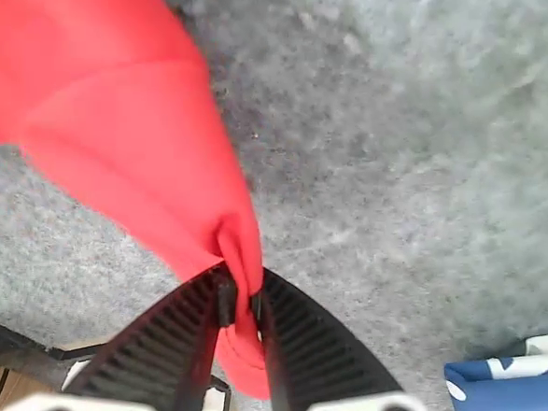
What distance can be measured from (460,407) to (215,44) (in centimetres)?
20.5

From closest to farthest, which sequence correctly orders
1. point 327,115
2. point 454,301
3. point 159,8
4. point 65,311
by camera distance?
point 159,8 < point 327,115 < point 454,301 < point 65,311

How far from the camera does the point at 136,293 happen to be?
22.5 centimetres

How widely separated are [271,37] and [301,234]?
3.40 inches

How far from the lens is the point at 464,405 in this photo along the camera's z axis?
0.209 metres

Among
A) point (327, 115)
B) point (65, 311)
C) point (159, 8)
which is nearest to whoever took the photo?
point (159, 8)

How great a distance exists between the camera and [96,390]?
8.0 centimetres

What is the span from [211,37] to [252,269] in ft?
0.258

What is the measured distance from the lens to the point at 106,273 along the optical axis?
218 mm

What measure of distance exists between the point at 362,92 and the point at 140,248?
0.126 meters

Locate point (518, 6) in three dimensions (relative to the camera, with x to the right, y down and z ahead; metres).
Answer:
(0.074, -0.061, 0.128)

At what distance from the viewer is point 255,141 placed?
6.47 inches

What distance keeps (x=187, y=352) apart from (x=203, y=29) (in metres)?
0.103

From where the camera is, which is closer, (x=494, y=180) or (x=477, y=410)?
(x=494, y=180)

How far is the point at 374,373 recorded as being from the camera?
0.088 meters

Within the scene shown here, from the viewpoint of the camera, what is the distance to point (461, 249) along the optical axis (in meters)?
0.187

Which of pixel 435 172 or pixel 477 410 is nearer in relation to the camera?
pixel 435 172

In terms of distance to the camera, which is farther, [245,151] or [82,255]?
[82,255]

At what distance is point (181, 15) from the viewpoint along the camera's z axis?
0.455 ft

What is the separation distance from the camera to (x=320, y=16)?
135 mm

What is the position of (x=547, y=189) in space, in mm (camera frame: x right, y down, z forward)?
(107, -6, 165)

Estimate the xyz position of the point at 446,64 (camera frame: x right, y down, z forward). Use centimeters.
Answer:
(5.7, -4.7, 14.0)

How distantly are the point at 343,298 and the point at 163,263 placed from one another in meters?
0.091
